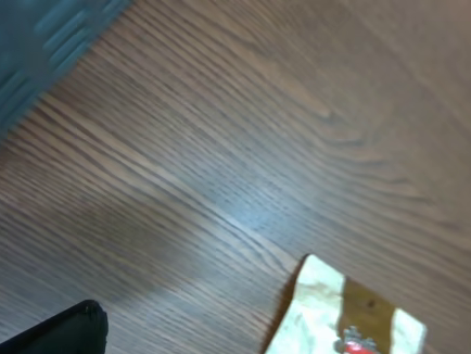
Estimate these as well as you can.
> Estimate the distance from the fingertips to the beige snack bag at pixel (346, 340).
A. 0.06 metres B. 0.20 metres C. 0.14 metres D. 0.09 metres
B
